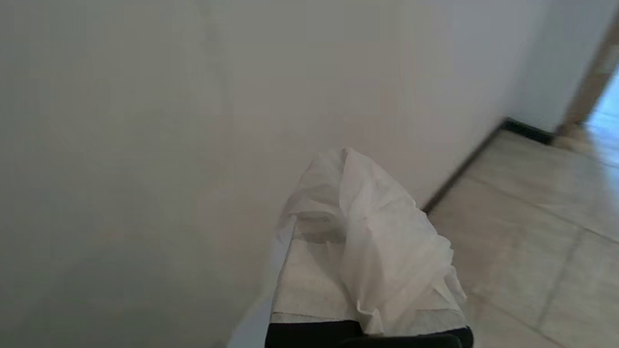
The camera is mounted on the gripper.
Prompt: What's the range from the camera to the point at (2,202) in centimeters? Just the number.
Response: 23.8

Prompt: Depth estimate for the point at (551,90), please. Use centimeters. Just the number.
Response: 127.9

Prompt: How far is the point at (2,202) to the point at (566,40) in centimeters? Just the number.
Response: 144.9

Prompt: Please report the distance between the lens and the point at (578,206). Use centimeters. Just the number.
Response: 112.4

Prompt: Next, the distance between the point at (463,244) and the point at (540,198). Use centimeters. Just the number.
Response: 33.9

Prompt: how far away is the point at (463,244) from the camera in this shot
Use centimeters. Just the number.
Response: 102.1

